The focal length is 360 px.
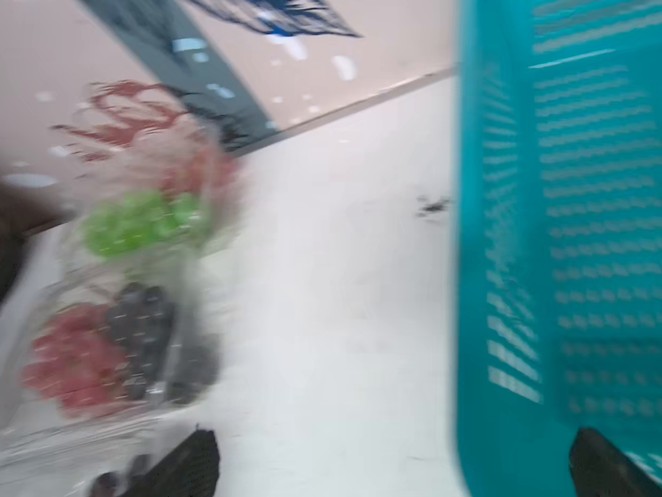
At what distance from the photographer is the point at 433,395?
0.775 ft

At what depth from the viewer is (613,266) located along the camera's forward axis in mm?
204

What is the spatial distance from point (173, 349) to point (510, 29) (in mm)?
359

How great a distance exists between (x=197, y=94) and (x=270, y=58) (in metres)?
0.103

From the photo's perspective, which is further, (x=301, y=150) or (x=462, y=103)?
(x=301, y=150)

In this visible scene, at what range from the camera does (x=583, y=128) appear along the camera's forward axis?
24.9cm

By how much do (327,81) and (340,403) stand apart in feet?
1.057

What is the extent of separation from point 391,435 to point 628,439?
138 millimetres

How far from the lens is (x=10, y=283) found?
567mm

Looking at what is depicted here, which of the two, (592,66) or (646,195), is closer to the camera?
(646,195)

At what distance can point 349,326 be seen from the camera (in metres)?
0.290

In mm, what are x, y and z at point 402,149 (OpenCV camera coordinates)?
(71, -89, 339)

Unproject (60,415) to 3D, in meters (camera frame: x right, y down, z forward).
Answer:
(-0.208, 0.122, 0.329)

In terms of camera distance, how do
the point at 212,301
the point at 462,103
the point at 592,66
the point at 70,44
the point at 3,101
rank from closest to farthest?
the point at 462,103, the point at 592,66, the point at 212,301, the point at 70,44, the point at 3,101

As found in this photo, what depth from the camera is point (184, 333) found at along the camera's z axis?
1.066 feet

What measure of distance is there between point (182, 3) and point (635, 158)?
41.5cm

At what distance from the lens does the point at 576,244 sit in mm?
220

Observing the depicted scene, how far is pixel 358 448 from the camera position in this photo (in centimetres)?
24.8

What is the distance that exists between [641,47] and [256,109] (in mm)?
398

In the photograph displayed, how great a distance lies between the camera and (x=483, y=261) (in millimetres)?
154

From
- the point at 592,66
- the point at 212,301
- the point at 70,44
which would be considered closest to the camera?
the point at 592,66

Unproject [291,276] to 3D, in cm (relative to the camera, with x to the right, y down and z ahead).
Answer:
(-3.2, 2.3, 34.1)
